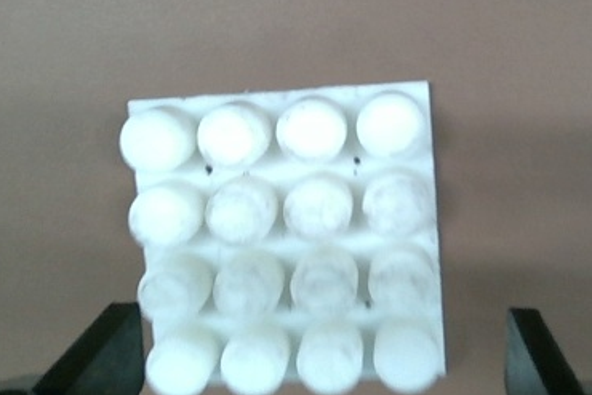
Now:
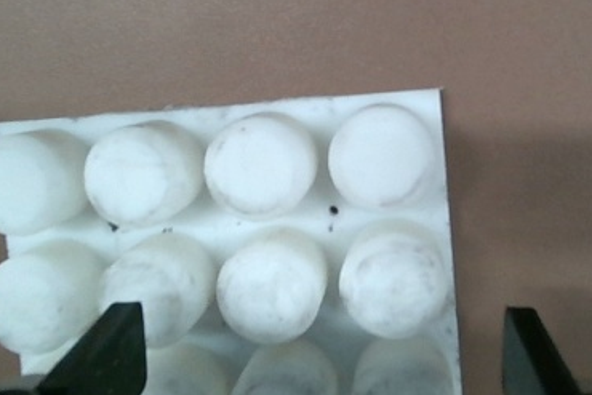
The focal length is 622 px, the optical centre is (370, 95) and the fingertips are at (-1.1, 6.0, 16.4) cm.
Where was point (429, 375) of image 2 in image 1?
[419, 263]
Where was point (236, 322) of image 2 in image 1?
[296, 229]
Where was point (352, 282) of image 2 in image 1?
[371, 204]
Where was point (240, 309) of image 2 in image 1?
[299, 221]
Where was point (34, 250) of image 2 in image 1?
[161, 184]
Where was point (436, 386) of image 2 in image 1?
[423, 270]
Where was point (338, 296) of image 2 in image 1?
[361, 214]
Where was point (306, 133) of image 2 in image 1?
[340, 110]
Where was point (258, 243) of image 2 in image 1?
[311, 180]
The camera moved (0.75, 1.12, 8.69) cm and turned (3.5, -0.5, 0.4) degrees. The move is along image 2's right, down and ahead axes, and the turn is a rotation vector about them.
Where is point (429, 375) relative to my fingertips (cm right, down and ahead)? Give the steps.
In image 1: (419, 263)
Lens distortion: small
With the camera's turn undone = (419, 263) rotated by (-3.5, 0.5, -0.4) degrees = (427, 304)
Disparity in y = 304 − 375 = -71 px
Pixels from centre = 304 − 95 = 209 px
Depth = (focal length × move down − pixels from centre × move ahead) / disparity = (622 × 1.12 − 209 × 8.69) / (-71) = (696.64 − 1816.21) / (-71) = -1119.57 / (-71) = 15.8 cm
Right of the camera = (x − centre x) × depth / focal length = (429 − 370) × 15.8 / 622 = 1.5 cm
Down from the camera = (y − centre y) × depth / focal length = (375 − 95) × 15.8 / 622 = 7.1 cm
Offset = (right, down, depth) − fingertips = (1.5, 7.1, 15.8) − (-1.1, 6.0, 16.4) = (2.6, 1.1, -0.6) cm
Is that point where the fingertips would close? maybe
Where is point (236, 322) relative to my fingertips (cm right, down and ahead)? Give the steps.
In image 1: (296, 229)
Lens distortion: small
With the camera's turn undone = (296, 229) rotated by (-3.5, 0.5, -0.4) degrees = (301, 270)
Disparity in x = 301 − 236 = 65 px
Pixels from centre = 301 − 370 = -69 px
Depth = (focal length × move right − pixels from centre × move ahead) / disparity = (622 × 0.75 − (-69) × 8.69) / 65 = (466.5 − (-599.61)) / 65 = 1066.11 / 65 = 16.4 cm
Right of the camera = (x − centre x) × depth / focal length = (236 − 370) × 16.4 / 622 = -3.5 cm
Down from the camera = (y − centre y) × depth / focal length = (322 − 95) × 16.4 / 622 = 6.0 cm
Offset = (right, down, depth) − fingertips = (-3.5, 6.0, 16.4) − (-1.1, 6.0, 16.4) = (-2.4, 0.0, 0.0) cm
Is that point where the fingertips would close? maybe
